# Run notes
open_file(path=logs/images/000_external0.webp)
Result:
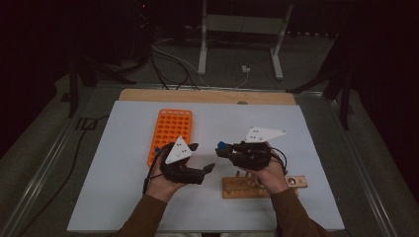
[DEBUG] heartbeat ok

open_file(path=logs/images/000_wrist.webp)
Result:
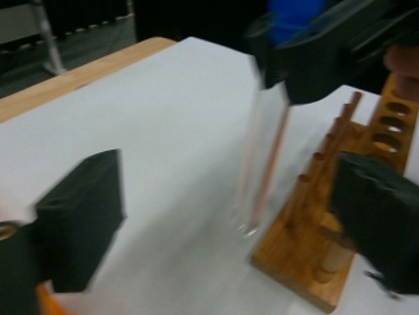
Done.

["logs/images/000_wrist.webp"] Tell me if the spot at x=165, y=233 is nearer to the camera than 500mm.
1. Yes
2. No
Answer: 1
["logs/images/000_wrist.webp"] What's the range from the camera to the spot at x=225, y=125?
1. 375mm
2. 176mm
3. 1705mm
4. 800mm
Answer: 1
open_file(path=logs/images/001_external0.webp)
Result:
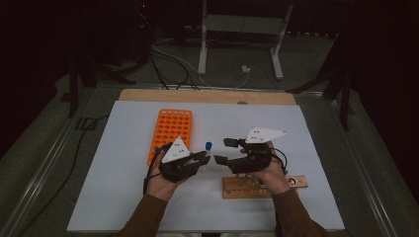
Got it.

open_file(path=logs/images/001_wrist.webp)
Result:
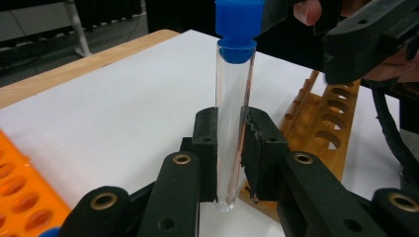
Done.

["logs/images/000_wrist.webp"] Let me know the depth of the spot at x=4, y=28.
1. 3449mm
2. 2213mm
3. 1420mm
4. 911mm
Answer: 3
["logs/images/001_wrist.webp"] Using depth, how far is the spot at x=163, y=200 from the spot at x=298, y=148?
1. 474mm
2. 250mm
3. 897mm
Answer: 2
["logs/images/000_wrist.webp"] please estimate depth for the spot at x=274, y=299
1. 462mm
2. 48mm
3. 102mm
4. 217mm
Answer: 4
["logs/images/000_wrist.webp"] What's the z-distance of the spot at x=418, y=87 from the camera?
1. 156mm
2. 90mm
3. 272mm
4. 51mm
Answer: 1
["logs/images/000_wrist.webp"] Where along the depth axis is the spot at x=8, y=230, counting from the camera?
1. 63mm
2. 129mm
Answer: 1
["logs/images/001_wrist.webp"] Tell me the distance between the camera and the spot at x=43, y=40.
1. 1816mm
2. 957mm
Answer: 1
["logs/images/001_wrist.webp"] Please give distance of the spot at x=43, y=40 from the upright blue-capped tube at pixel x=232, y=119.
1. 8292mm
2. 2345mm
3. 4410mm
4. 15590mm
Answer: 2
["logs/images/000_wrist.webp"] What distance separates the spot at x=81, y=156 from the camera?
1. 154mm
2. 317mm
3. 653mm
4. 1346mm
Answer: 2
